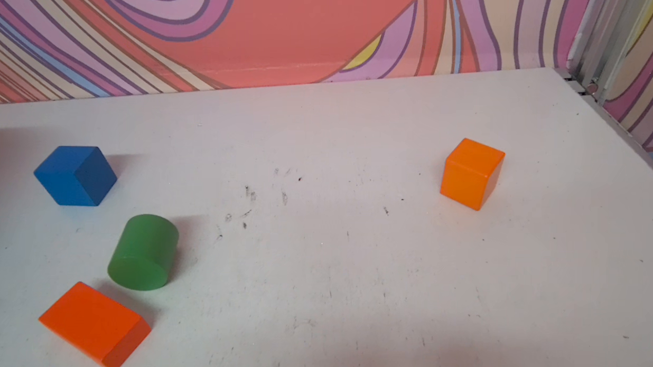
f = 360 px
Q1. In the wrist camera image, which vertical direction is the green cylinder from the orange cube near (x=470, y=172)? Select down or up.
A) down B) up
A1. A)

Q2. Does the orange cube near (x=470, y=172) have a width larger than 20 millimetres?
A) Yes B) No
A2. A)

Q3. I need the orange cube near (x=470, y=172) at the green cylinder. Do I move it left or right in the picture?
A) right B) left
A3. B)

